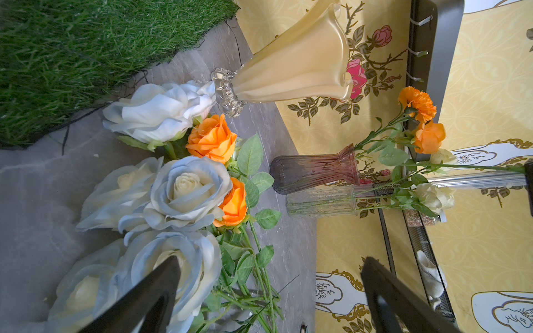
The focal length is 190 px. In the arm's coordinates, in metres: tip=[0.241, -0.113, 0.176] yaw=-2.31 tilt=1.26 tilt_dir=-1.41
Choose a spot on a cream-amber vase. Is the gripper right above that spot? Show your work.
Cream-amber vase: pixel (293, 70)
Spot straight below the gripper: (140, 257)
Gap right in the picture ~ 0.111 m
Gap up in the picture ~ 0.233 m
Picture right, in the arm's axes = (cos(yaw), sin(yaw)) = (cos(-2.31), sin(-2.31)) = (-0.674, -0.739)
Picture up, in the arm's axes = (-sin(yaw), cos(yaw)) = (0.739, -0.674)
Move = gap right * picture right + gap up * picture up = 0.111 * (-0.674, -0.739) + 0.233 * (0.739, -0.674) = (0.097, -0.239) m
Goal = tip + move = (0.241, -0.113) + (0.097, -0.239) = (0.338, -0.352) m
Distance to move = sqrt(0.097**2 + (-0.239)**2) = 0.258 m
Lined up (within 0.02 m)? 0.258 >= 0.02, so no
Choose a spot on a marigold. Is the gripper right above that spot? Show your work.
Marigold: pixel (413, 98)
Spot straight below the gripper: (140, 257)
Gap right in the picture ~ 0.283 m
Gap up in the picture ~ 0.240 m
Picture right, in the arm's axes = (cos(yaw), sin(yaw)) = (cos(-2.31), sin(-2.31)) = (-0.674, -0.739)
Picture up, in the arm's axes = (-sin(yaw), cos(yaw)) = (0.739, -0.674)
Move = gap right * picture right + gap up * picture up = 0.283 * (-0.674, -0.739) + 0.240 * (0.739, -0.674) = (-0.013, -0.371) m
Goal = tip + move = (0.241, -0.113) + (-0.013, -0.371) = (0.228, -0.484) m
Distance to move = sqrt((-0.013)**2 + (-0.371)**2) = 0.371 m
Lined up (within 0.02 m)? 0.371 >= 0.02, so no
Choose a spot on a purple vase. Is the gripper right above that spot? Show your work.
Purple vase: pixel (298, 172)
Spot straight below the gripper: (140, 257)
Gap right in the picture ~ 0.350 m
Gap up in the picture ~ 0.162 m
Picture right, in the arm's axes = (cos(yaw), sin(yaw)) = (cos(-2.31), sin(-2.31)) = (-0.674, -0.739)
Picture up, in the arm's axes = (-sin(yaw), cos(yaw)) = (0.739, -0.674)
Move = gap right * picture right + gap up * picture up = 0.350 * (-0.674, -0.739) + 0.162 * (0.739, -0.674) = (-0.116, -0.368) m
Goal = tip + move = (0.241, -0.113) + (-0.116, -0.368) = (0.125, -0.481) m
Distance to move = sqrt((-0.116)**2 + (-0.368)**2) = 0.386 m
Lined up (within 0.02 m)? 0.386 >= 0.02, so no
